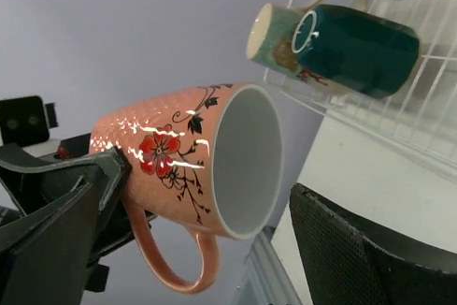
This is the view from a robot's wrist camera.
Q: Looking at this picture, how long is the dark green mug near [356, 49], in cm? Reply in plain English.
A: Roughly 12.8 centimeters at its longest.
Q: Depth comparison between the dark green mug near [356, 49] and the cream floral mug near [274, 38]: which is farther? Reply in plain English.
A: The cream floral mug sits farther back.
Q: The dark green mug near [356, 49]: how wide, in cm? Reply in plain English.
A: Best guess: 7.4 centimeters.
